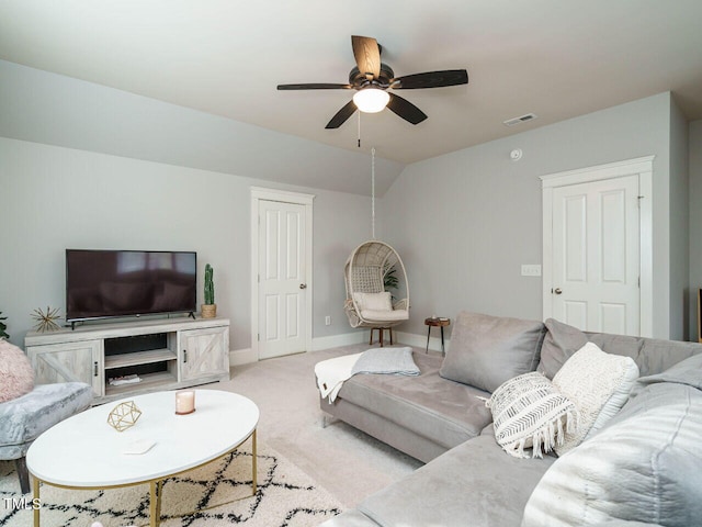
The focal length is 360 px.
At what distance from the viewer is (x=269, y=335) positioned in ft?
15.5

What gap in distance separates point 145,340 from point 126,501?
7.19ft

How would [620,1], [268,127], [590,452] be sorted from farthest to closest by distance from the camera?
1. [268,127]
2. [620,1]
3. [590,452]

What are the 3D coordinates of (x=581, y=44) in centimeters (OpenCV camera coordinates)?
(159, -151, 246)

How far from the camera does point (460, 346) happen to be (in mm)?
2240

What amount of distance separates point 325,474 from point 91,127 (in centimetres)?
358

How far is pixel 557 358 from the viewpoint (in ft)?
6.05

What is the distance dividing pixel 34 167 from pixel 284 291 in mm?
2857

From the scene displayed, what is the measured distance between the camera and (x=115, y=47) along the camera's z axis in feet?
8.04

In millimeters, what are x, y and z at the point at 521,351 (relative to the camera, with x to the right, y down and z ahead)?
(946, 490, 1979)

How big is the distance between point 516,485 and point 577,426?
0.35 m

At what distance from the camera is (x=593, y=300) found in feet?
12.0

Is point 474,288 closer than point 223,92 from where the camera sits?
No

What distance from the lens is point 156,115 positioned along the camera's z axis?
3.41m

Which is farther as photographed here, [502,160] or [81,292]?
[502,160]

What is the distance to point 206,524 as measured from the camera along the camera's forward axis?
5.37ft

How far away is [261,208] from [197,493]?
3.42 meters

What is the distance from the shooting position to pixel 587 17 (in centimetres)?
220

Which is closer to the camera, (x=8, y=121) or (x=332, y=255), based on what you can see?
(x=8, y=121)

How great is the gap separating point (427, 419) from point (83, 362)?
9.43 feet

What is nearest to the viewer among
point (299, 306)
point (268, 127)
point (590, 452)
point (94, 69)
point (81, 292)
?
point (590, 452)

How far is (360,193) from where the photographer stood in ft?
18.6

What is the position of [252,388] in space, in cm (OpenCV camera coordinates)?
(-97, 123, 354)
